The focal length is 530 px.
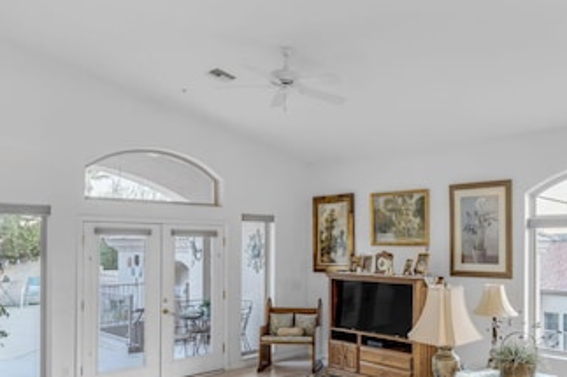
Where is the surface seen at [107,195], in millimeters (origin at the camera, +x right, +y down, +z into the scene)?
(-1998, 108, 6636)

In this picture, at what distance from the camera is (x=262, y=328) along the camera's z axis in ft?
23.6

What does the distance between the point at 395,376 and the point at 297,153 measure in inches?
138

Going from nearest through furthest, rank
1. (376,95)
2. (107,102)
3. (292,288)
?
1. (376,95)
2. (107,102)
3. (292,288)

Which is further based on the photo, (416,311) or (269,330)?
(269,330)

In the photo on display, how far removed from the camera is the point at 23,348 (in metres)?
6.09

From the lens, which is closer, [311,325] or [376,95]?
[376,95]

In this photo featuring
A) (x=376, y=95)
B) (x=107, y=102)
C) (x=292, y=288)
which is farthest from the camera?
(x=292, y=288)

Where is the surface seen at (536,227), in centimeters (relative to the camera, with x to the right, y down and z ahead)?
(278, 42, 551)

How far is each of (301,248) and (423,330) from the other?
5210mm

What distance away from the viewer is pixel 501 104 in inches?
199

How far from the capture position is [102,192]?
21.7ft

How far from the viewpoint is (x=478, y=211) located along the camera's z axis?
597cm

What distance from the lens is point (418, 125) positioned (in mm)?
5996

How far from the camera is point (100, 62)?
612 centimetres

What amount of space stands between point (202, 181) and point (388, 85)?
3.16m

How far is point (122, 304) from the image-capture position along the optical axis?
6.60 meters

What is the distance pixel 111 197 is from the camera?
6649 mm

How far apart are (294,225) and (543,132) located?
12.9ft

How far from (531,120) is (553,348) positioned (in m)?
2.45

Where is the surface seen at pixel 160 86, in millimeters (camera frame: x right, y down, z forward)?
(-1342, -1130, 6453)

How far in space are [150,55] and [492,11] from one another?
340 centimetres
